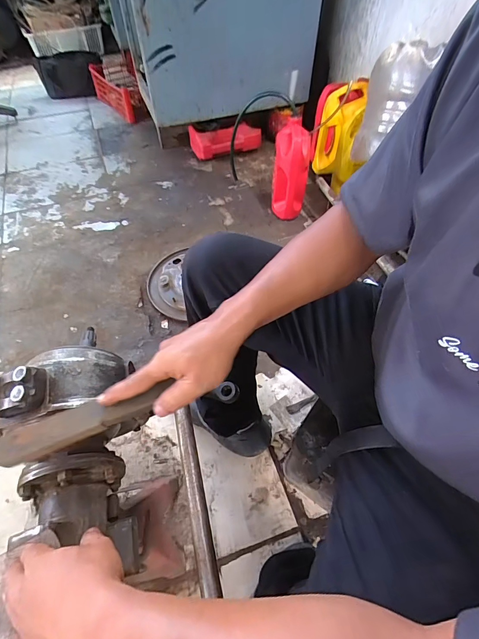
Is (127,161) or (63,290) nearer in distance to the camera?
(63,290)

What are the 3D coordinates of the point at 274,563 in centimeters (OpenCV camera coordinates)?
(5.5, 38.6, 52.5)

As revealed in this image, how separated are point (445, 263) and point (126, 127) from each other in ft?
5.586

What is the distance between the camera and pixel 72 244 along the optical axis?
1.116 metres

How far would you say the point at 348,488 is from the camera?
0.343 metres

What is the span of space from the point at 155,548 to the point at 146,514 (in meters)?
0.055

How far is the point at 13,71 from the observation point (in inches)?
70.91

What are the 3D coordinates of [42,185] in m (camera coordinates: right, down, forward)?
(-0.776, -0.531, 1.310)

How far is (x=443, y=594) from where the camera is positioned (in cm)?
24.3

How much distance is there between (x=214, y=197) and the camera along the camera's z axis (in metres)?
1.247

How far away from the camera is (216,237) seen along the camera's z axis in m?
0.469

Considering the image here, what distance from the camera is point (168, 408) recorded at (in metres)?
0.343

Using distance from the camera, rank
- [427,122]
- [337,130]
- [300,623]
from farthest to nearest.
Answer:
[337,130], [427,122], [300,623]

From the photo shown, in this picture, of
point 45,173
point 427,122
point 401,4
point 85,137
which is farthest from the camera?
point 85,137

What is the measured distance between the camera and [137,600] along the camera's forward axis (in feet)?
0.766

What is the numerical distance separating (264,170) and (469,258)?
119.9cm

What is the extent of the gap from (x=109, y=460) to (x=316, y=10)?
1614 mm

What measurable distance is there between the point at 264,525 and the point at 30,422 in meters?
0.486

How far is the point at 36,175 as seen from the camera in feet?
4.397

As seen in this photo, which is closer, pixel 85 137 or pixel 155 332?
pixel 155 332

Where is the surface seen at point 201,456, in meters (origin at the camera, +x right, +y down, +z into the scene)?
(-0.085, 0.303, 0.735)

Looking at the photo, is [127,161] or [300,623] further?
[127,161]

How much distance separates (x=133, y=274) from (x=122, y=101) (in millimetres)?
1031
